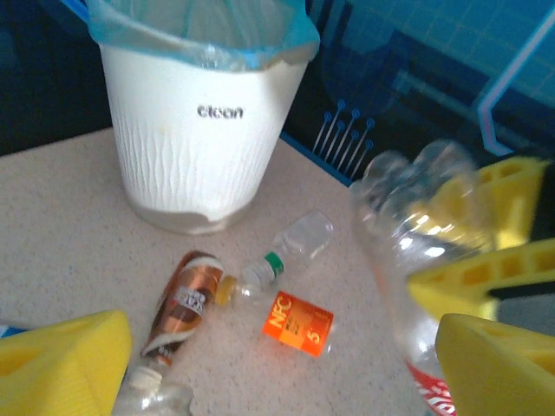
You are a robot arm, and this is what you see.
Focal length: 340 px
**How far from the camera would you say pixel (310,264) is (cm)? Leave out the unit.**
54.6

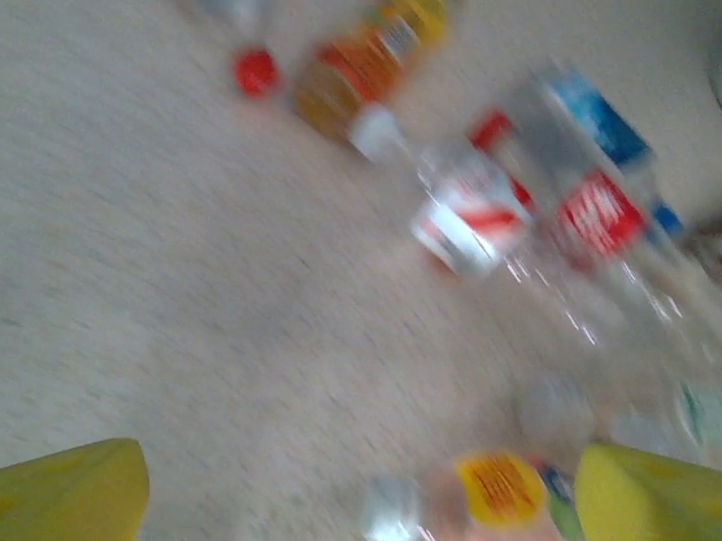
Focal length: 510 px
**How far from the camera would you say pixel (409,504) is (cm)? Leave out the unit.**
22.8

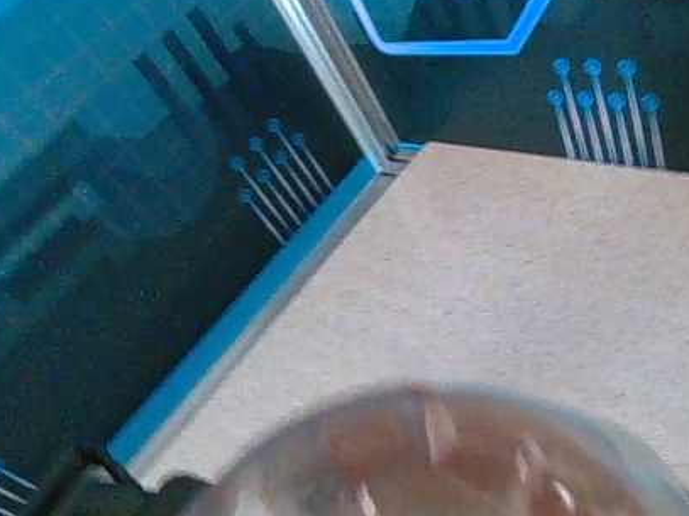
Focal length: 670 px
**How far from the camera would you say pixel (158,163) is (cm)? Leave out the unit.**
81.3

